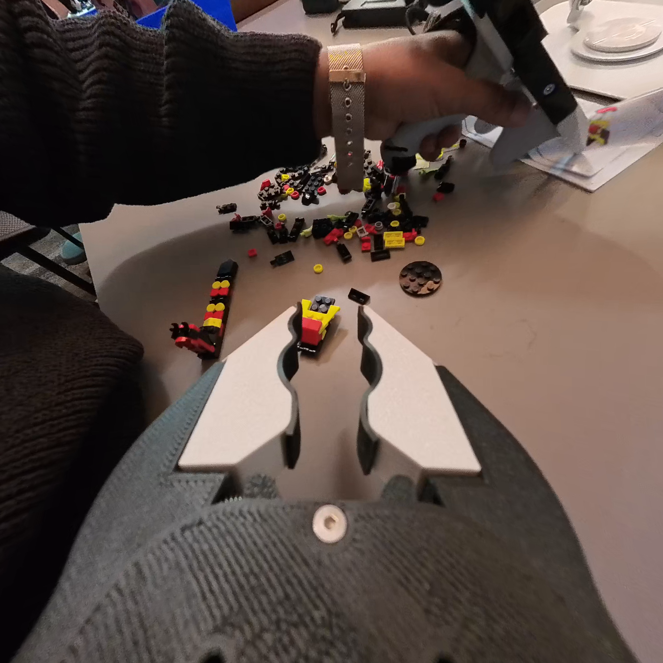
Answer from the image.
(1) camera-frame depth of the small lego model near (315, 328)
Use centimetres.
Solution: 19.8 centimeters
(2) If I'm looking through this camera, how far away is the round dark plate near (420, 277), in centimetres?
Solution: 21.9 centimeters
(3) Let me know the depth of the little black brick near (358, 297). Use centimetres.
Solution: 22.4 centimeters
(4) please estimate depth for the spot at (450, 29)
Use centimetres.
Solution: 18.5 centimeters
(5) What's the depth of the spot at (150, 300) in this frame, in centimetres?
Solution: 27.3 centimeters
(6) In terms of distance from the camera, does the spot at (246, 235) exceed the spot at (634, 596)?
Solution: yes
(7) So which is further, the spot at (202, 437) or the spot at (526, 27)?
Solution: the spot at (526, 27)
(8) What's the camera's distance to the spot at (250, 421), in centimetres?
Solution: 7.3 centimeters
